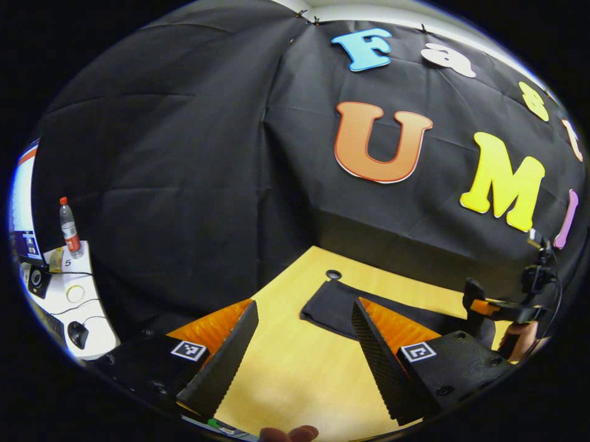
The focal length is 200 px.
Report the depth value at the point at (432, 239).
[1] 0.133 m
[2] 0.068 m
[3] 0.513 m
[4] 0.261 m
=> 3
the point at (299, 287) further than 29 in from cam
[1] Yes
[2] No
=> 2
